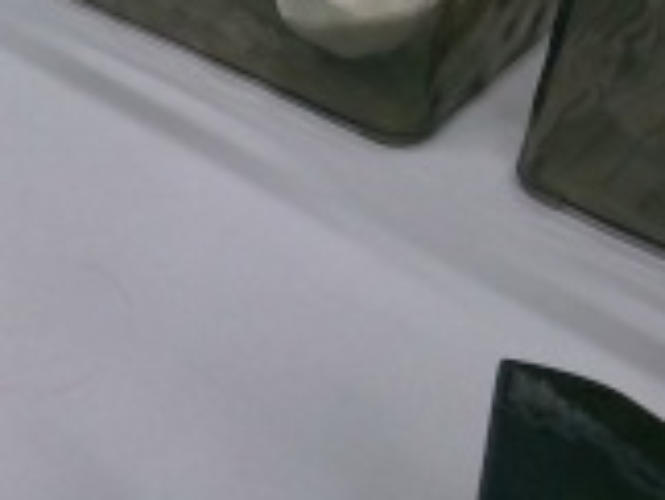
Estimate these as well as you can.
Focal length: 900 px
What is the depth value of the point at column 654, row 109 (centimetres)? 19.8
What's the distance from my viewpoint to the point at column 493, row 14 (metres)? 0.239
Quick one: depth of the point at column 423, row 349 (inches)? 7.4
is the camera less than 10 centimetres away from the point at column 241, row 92 No
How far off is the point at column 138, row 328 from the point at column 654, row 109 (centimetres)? 11.0
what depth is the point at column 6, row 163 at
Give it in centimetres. 22.4
